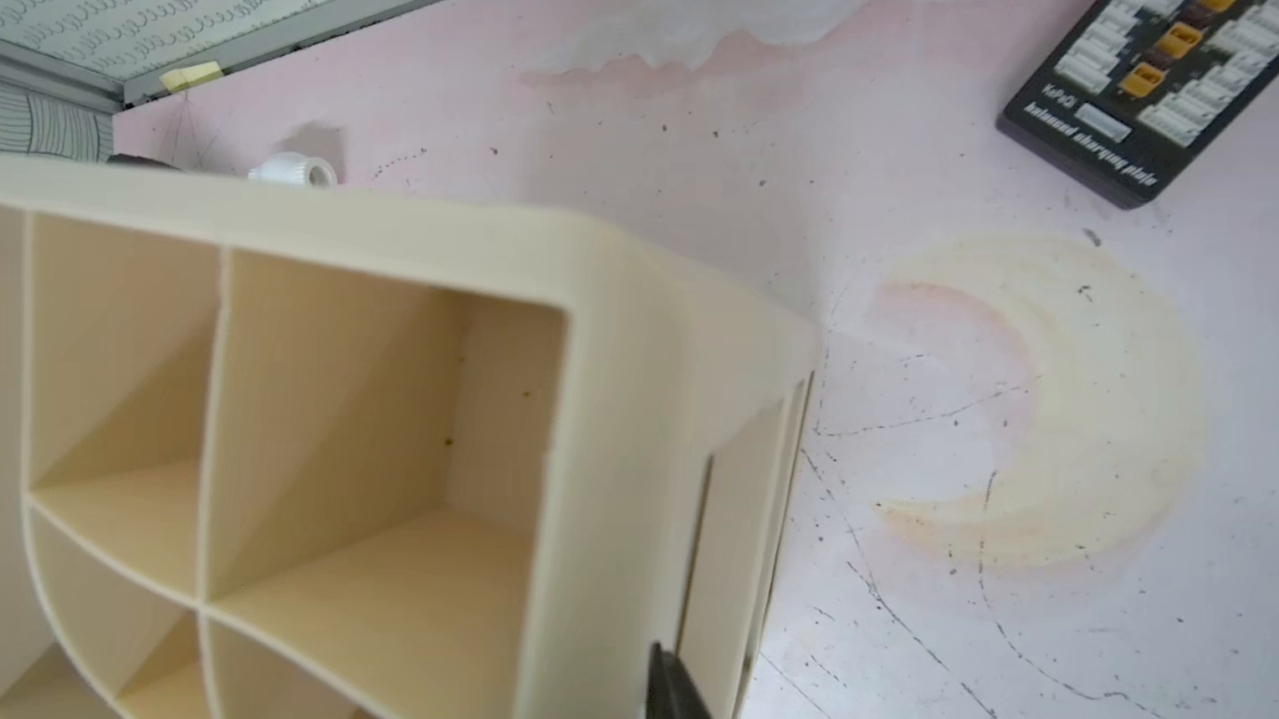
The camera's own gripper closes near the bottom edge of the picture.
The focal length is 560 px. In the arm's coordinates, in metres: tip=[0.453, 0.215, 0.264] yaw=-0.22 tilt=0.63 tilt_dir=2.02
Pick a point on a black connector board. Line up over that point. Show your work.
Black connector board: pixel (1099, 104)
Where the gripper would land: (764, 478)
Offset right in the picture ≈ 0.139 m
Offset up in the picture ≈ 0.161 m
Picture right, in the arm's axes = (cos(yaw), sin(yaw)) = (cos(-0.22), sin(-0.22)) = (0.976, -0.218)
Picture up, in the arm's axes = (-sin(yaw), cos(yaw)) = (0.218, 0.976)
Move = offset right × picture right + offset up × picture up = 0.139 × (0.976, -0.218) + 0.161 × (0.218, 0.976) = (0.171, 0.127) m
Target = tip + move = (0.453, 0.215) + (0.171, 0.127) = (0.624, 0.342) m
Length of the move = √(0.171² + 0.127²) = 0.213 m
Lined up before moving (within 0.02 m)? 0.213 ≥ 0.02, so no
